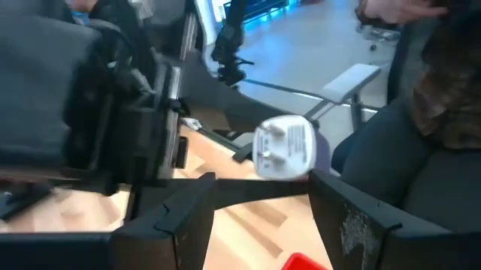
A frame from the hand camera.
The gripper's remaining advance to be level with the white plug charger is 0.6 cm.
I need to move sideways to line up with the white plug charger, and the move is 0.9 cm to the right.
